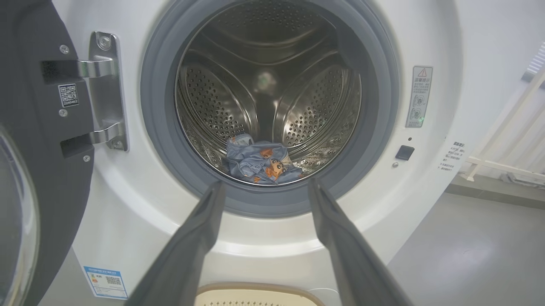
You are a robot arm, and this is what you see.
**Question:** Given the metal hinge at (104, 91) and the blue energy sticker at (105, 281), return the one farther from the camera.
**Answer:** the blue energy sticker

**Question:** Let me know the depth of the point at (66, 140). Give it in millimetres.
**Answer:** about 206mm

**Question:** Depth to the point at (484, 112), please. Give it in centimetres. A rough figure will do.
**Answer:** about 27cm

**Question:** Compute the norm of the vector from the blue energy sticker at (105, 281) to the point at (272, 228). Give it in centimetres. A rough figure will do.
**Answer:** about 35cm

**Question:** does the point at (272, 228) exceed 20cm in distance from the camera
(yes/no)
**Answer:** yes

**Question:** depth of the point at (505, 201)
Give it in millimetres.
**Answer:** about 1356mm

